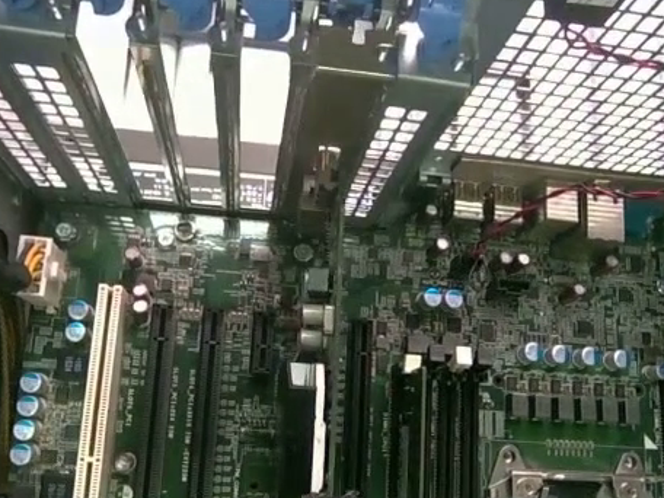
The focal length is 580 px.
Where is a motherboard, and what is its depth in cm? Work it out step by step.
Location: (224, 370)
Endpoints: (18, 415), (663, 414)
Span in the image = √((663 - 18)² + (415 - 414)²) = 645 px
True span ≈ 27.3 cm
Distance from the camera = focal length × true span / span in the image = 580 × 27.3 / 645 = 24.5 cm
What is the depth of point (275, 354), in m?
0.24
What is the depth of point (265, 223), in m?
0.25
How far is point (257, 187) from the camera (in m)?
0.22
